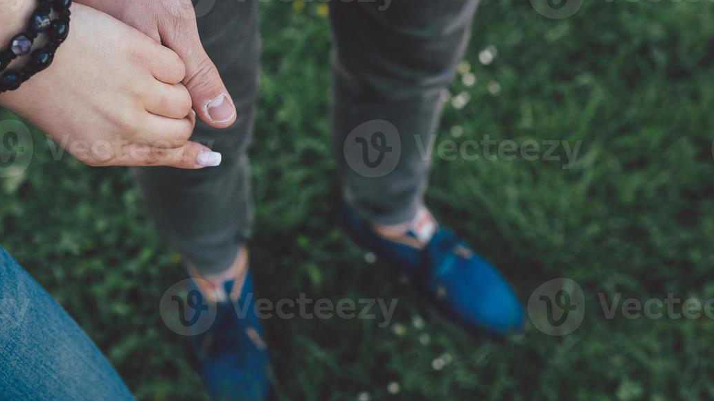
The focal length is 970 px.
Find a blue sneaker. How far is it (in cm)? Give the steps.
Location: (446, 275)
Edges: (342, 208), (523, 323)
Apparent size = sqrt((523 - 342)^2 + (323 - 208)^2) = 214 px
True size: about 24.0 cm
Depth = focal length * true size / apparent size = 970 * 24.0 / 214 = 108.8 cm
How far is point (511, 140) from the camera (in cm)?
122.3
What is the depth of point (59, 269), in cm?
116.6
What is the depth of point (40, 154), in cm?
127.3
